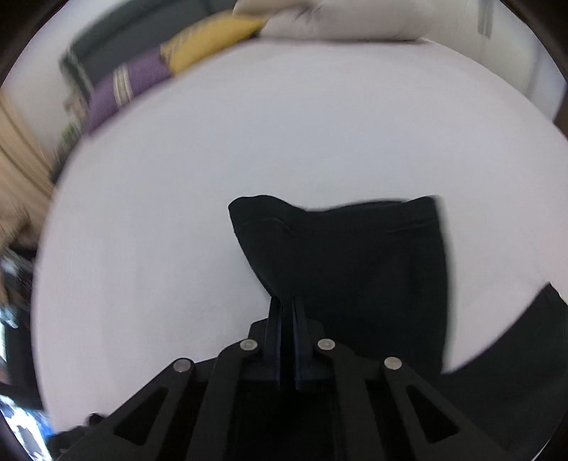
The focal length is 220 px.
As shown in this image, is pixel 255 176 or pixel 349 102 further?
pixel 349 102

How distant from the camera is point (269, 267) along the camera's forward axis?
5.17 inches

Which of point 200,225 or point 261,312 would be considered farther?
point 200,225

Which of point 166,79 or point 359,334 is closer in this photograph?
point 359,334

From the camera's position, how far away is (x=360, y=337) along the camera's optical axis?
0.11m

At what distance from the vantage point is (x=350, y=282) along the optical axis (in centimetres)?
12.5

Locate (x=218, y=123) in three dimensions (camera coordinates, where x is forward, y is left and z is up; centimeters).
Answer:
(24.5, 8.8, 16.0)

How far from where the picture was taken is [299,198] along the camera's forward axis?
164 millimetres

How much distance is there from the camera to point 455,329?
0.10 m

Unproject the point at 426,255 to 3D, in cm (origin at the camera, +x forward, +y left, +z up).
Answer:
(12.3, -9.4, -0.7)

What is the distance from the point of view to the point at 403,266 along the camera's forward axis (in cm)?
12.4

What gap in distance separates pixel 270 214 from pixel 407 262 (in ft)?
0.32

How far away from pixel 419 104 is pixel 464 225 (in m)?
0.20

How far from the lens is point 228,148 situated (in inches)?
8.34

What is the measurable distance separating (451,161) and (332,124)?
0.13 meters

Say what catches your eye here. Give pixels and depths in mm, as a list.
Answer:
- leg (355, 255): 131 mm
- white bed (284, 142): 200 mm

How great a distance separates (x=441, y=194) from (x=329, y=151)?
0.11m

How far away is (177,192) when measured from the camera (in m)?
0.20
